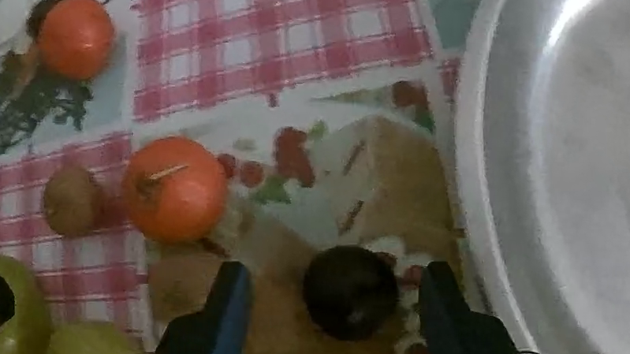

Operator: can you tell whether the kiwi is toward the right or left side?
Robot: Left.
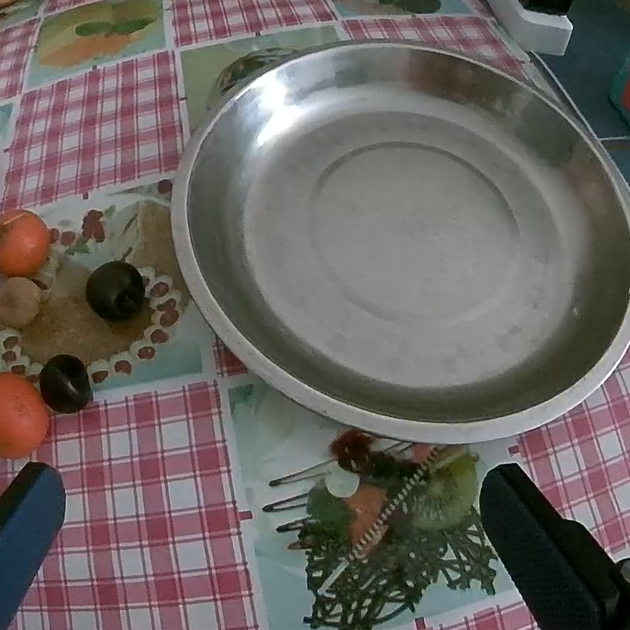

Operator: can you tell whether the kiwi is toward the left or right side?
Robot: Right.
